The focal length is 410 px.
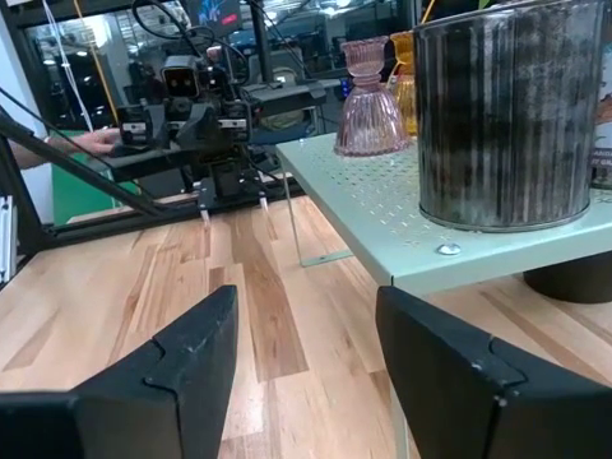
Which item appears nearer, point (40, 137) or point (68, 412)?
point (68, 412)

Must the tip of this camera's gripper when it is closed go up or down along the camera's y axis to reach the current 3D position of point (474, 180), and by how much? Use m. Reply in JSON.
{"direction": "up", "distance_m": 0.040}

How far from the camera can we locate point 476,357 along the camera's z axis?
0.069 m

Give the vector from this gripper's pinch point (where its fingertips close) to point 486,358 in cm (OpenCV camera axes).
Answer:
(2.7, 0.1, -4.1)

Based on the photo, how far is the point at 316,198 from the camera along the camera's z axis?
0.280 m

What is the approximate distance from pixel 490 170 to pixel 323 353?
0.768 ft

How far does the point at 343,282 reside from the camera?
0.465 m

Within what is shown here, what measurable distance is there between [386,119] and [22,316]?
49.5cm

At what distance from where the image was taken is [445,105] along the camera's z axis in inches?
7.02

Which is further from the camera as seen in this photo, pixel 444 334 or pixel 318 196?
pixel 318 196

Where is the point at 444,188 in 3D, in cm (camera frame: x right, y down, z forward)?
(6.3, -1.9, 19.5)

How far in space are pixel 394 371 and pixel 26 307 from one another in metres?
0.578

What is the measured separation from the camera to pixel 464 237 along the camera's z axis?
0.613 feet

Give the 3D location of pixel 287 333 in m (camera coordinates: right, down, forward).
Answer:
(-0.018, 0.099, 0.394)

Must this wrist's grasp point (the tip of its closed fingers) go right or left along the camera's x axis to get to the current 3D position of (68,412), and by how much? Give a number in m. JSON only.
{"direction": "left", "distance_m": 0.022}

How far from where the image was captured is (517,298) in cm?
39.4

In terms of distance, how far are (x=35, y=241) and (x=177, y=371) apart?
79.0cm

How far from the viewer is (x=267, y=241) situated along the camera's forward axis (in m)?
0.601

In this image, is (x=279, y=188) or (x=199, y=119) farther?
(x=279, y=188)

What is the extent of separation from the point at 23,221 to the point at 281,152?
544 millimetres

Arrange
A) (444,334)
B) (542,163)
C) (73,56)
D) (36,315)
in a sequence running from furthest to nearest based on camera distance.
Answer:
(73,56), (36,315), (542,163), (444,334)

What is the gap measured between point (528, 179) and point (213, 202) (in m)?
0.629

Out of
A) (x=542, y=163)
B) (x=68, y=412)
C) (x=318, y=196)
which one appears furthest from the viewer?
(x=318, y=196)

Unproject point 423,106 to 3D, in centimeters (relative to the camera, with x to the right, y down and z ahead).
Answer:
(5.3, -5.5, 19.1)

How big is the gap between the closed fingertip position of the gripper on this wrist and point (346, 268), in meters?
0.389

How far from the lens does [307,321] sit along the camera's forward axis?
15.95 inches

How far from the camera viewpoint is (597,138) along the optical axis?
0.677ft
